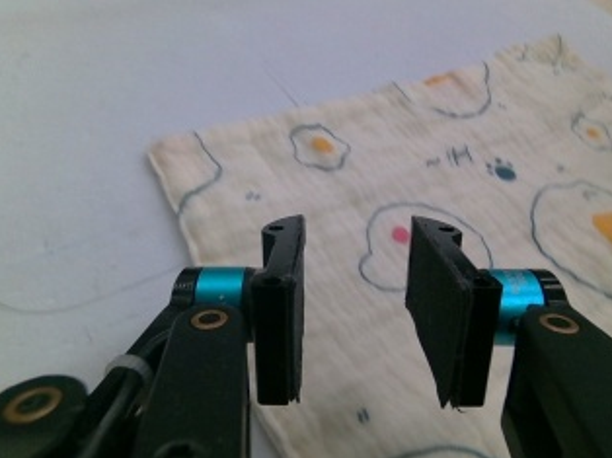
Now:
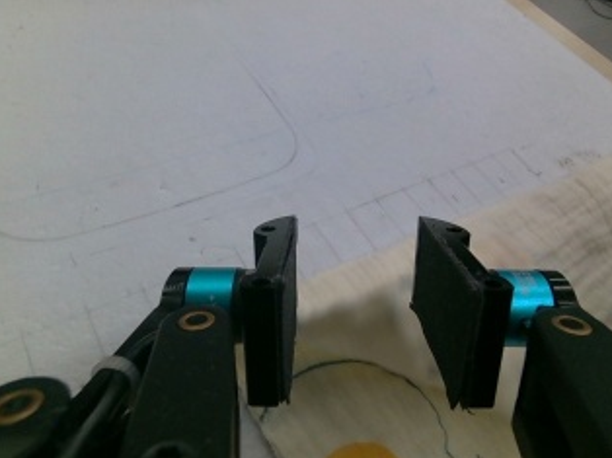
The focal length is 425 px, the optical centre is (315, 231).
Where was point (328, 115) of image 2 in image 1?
[372, 130]
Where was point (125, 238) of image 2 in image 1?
[149, 302]
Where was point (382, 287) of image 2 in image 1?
hidden
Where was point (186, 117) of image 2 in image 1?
[212, 145]
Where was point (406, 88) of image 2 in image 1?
[457, 90]
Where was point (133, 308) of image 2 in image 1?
hidden
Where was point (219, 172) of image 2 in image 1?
[253, 209]
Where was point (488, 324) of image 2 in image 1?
on the gripper
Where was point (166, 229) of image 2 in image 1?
hidden
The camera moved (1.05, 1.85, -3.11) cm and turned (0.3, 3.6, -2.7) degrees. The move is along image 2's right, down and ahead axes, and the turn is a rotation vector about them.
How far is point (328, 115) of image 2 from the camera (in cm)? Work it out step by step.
Same point in image 1: (372, 130)
Lens distortion: small
With the camera's turn undone = (372, 130) rotated by (-0.3, -3.6, 2.7) degrees = (350, 135)
Shift in x = 350 - 328 = 22 px
Pixels from centre = 350 - 315 = 35 px
Depth = (focal length * move right - pixels from centre * move ahead) / shift = (425 * 1.05 - 35 * (-3.11)) / 22 = (446.25 - (-108.85)) / 22 = 555.1 / 22 = 25.2 cm
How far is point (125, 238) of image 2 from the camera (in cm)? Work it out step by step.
Same point in image 1: (149, 302)
Lens distortion: small
With the camera's turn undone = (149, 302) rotated by (-0.3, -3.6, 2.7) degrees = (114, 298)
Shift in y = 298 - 238 = 60 px
Pixels from centre = 298 - 231 = 67 px
Depth = (focal length * move down - pixels from centre * move ahead) / shift = (425 * 1.85 - 67 * (-3.11)) / 60 = (786.25 - (-208.37)) / 60 = 994.62 / 60 = 16.6 cm
